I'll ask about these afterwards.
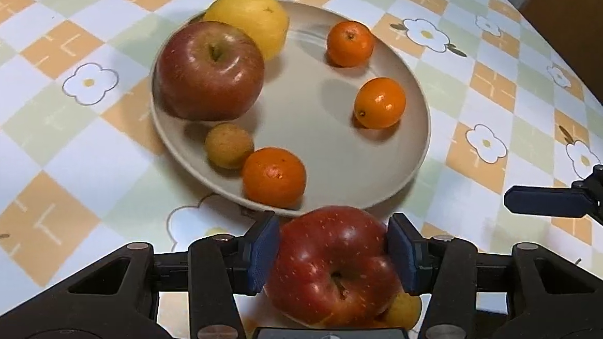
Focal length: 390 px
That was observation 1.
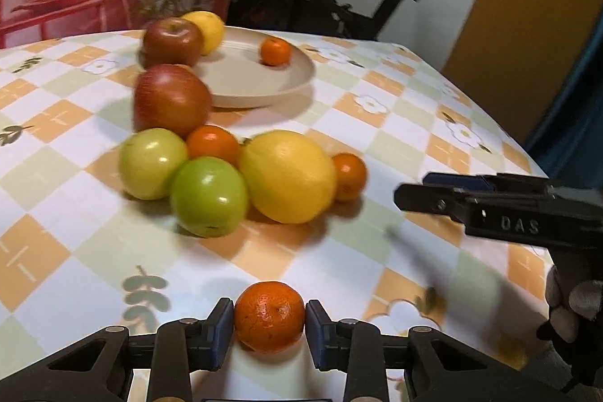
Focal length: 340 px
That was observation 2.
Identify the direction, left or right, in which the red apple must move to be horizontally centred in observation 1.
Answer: Right
